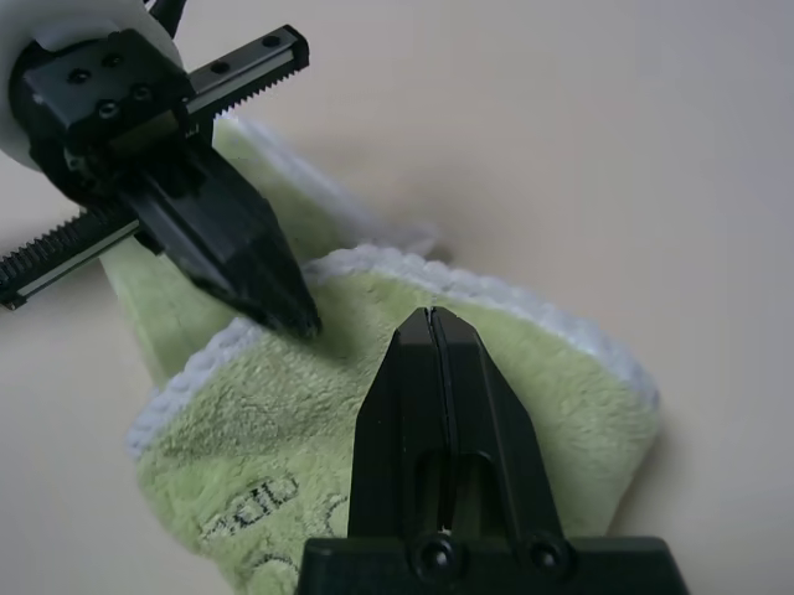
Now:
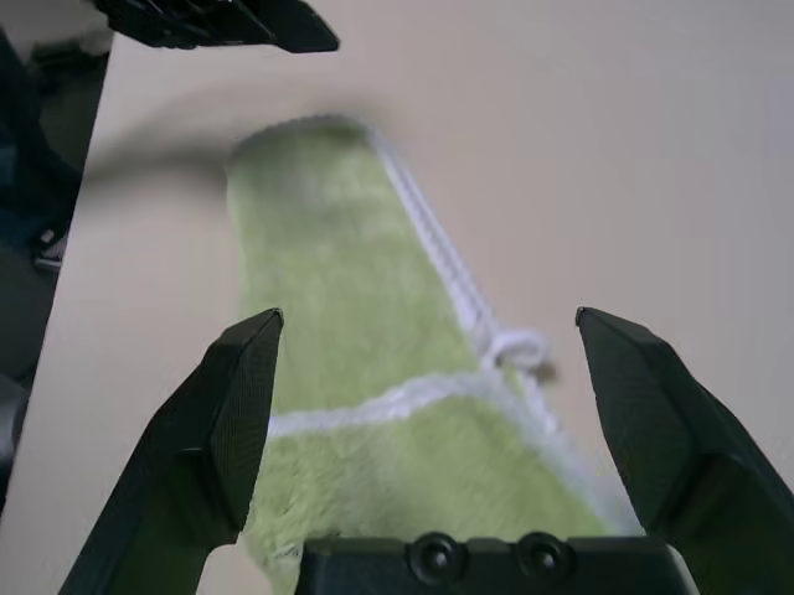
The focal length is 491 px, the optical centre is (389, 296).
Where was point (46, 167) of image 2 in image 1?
out of view
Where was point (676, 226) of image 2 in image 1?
[527, 91]
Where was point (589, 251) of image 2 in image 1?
[459, 138]
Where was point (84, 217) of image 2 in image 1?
out of view
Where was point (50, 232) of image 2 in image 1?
out of view
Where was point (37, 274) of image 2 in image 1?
out of view
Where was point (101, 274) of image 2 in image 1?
out of view
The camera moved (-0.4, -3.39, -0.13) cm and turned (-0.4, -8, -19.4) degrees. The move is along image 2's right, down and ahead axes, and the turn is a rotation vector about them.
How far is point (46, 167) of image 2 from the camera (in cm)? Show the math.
Match in image 1: out of view, so can't triangulate
Depth by eye ≈ 108.6 cm
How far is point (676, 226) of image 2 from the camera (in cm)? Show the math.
Match in image 1: (527, 91)
Lens distortion: small
With the camera's turn undone = (527, 91) rotated by (0.4, 8, 19.4) degrees = (670, 148)
Disparity in y = 148 - 226 = -78 px
Pixels from centre = 148 - 296 = -148 px
Depth = (focal length * move down - pixels from centre * move ahead) / disparity = (491 * (-3.39) - (-148) * (-0.13)) / (-78) = (-1664.49 - 19.24) / (-78) = -1683.73 / (-78) = 21.6 cm
